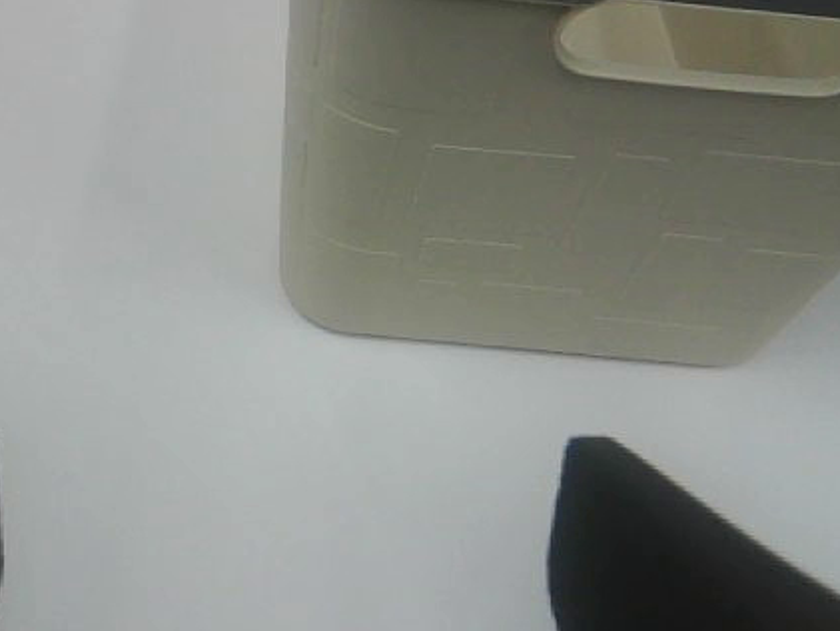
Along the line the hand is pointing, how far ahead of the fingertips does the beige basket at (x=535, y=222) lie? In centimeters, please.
I'd say 22.2 cm.
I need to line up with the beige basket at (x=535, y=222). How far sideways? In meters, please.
0.094 m to the right, roughly.
